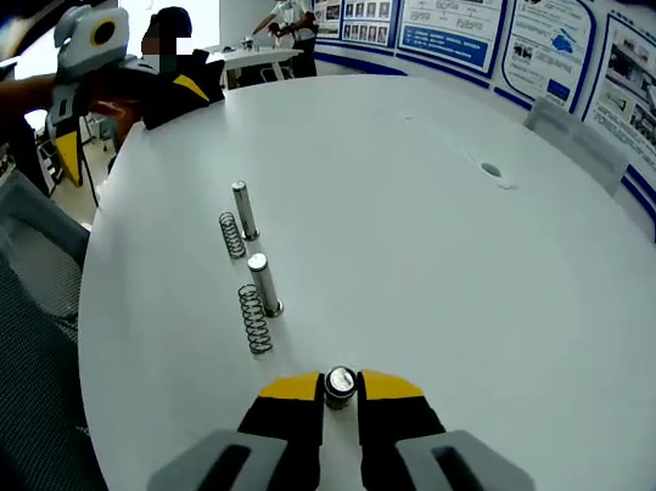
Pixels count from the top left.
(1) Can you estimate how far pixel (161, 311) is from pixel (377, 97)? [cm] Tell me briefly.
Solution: Around 65.2 cm.
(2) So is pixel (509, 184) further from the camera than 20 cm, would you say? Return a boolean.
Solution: true
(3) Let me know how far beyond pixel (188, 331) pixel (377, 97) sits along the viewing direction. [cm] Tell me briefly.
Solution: Pixel (377, 97) is farther by 41.3 cm.
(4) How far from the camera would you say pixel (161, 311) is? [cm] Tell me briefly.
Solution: It's roughly 17.6 cm from the lens.
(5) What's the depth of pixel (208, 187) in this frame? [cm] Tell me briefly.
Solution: Roughly 28.9 cm.
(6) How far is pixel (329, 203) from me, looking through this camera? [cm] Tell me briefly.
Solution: About 27.0 cm.
